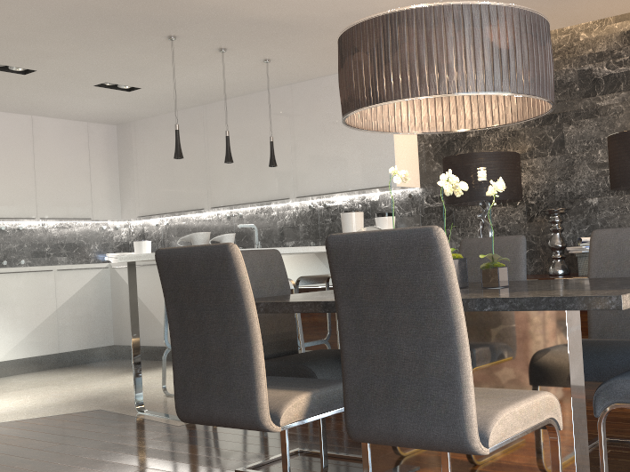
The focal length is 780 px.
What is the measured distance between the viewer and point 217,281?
2.35 metres

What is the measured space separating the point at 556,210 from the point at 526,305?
11.5 ft

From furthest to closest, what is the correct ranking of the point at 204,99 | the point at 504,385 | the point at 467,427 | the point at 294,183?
the point at 204,99, the point at 294,183, the point at 504,385, the point at 467,427

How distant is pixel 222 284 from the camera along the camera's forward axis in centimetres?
235

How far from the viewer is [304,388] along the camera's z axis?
8.31ft

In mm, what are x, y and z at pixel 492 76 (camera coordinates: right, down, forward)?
(587, -531, 2548)

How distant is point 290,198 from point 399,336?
526cm

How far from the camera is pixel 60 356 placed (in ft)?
26.0

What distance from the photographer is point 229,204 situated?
25.2ft

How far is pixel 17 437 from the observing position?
15.1ft

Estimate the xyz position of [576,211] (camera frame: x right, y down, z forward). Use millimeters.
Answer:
(1966, -189, 5735)

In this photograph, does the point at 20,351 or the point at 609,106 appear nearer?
the point at 609,106

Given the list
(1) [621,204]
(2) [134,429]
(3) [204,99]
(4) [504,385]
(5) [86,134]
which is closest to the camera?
(4) [504,385]

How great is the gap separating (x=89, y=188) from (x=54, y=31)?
3.35 metres

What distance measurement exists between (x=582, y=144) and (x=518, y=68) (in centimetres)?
339

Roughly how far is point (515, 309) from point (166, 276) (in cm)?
108

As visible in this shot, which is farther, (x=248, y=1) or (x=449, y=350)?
(x=248, y=1)

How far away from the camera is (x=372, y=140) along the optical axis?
6551 millimetres

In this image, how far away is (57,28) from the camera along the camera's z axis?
17.3ft

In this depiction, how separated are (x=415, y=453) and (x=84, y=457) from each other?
1.84 metres

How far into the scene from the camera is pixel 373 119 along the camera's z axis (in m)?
2.97

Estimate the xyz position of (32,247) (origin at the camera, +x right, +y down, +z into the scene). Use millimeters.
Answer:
(-2870, 120, 8380)

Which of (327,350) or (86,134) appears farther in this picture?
(86,134)
